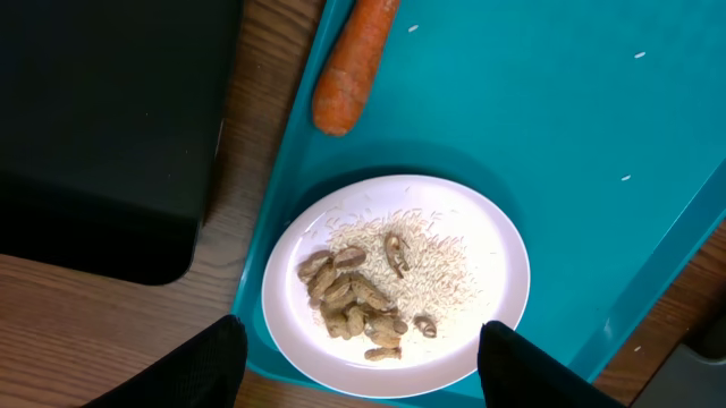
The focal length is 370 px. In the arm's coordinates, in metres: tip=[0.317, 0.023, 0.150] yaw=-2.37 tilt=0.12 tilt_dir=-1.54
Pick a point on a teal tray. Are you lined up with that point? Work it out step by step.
Teal tray: pixel (520, 108)
Going straight down, the gripper lands at: (344, 172)
Offset right in the image: about 0.108 m
Offset up in the image: about 0.041 m
Image right, in the arm's axes = (cos(yaw), sin(yaw)) = (cos(-2.37), sin(-2.37)) = (-0.717, -0.697)
Image up, in the arm's axes = (-sin(yaw), cos(yaw)) = (0.697, -0.717)
Move = offset right * image right + offset up * image up = 0.108 * (-0.717, -0.697) + 0.041 * (0.697, -0.717) = (-0.049, -0.105) m
Goal = tip + move = (0.317, 0.023) + (-0.049, -0.105) = (0.268, -0.082) m
Distance to move = sqrt((-0.049)^2 + (-0.105)^2) = 0.116 m
Lined up (within 0.02 m)? 0.116 >= 0.02, so no
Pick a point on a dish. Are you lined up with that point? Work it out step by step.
Dish: pixel (381, 197)
Going straight down, the gripper lands at: (344, 172)
Offset right in the image: about 0.023 m
Offset up in the image: about -0.015 m
Image right, in the arm's axes = (cos(yaw), sin(yaw)) = (cos(-2.37), sin(-2.37)) = (-0.717, -0.697)
Image up, in the arm's axes = (-sin(yaw), cos(yaw)) = (0.697, -0.717)
Move = offset right * image right + offset up * image up = 0.023 * (-0.717, -0.697) + (-0.015) * (0.697, -0.717) = (-0.027, -0.005) m
Goal = tip + move = (0.317, 0.023) + (-0.027, -0.005) = (0.290, 0.018) m
Distance to move = sqrt((-0.027)^2 + (-0.005)^2) = 0.027 m
Lined up (within 0.02 m)? 0.027 >= 0.02, so no
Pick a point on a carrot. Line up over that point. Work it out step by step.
Carrot: pixel (344, 88)
Going straight down, the gripper lands at: (344, 172)
Offset right in the image: about -0.001 m
Offset up in the image: about 0.052 m
Image right, in the arm's axes = (cos(yaw), sin(yaw)) = (cos(-2.37), sin(-2.37)) = (-0.717, -0.697)
Image up, in the arm's axes = (-sin(yaw), cos(yaw)) = (0.697, -0.717)
Move = offset right * image right + offset up * image up = -0.001 * (-0.717, -0.697) + 0.052 * (0.697, -0.717) = (0.037, -0.037) m
Goal = tip + move = (0.317, 0.023) + (0.037, -0.037) = (0.354, -0.014) m
Distance to move = sqrt(0.037^2 + (-0.037)^2) = 0.052 m
Lined up before the move (within 0.02 m)? 0.052 >= 0.02, so no
